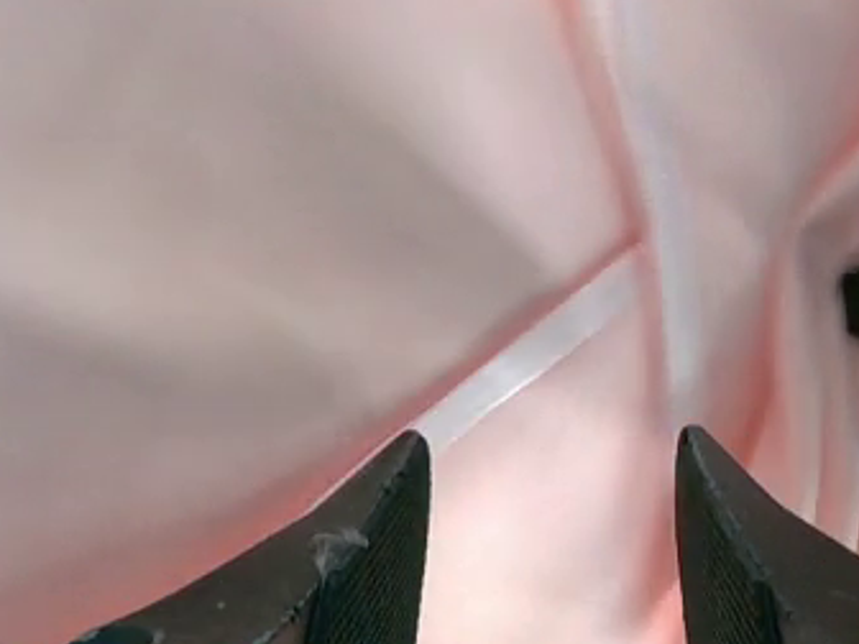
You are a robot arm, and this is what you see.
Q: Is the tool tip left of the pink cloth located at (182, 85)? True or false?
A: false
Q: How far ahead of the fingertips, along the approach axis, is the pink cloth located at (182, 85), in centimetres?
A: 2.7 centimetres
